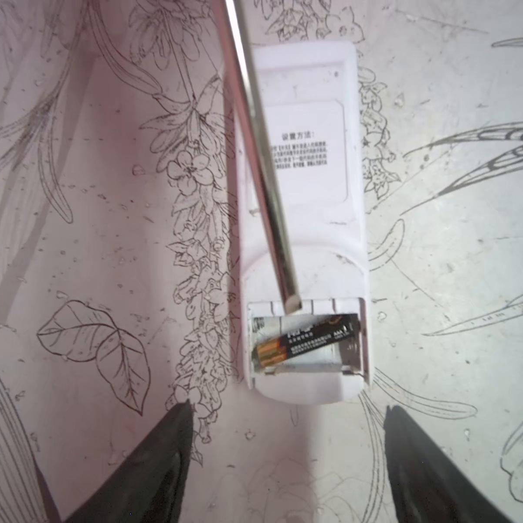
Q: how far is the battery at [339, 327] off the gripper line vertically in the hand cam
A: 4 mm up.
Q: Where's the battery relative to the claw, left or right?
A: Right.
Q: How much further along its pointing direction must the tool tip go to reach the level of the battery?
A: 40 mm.
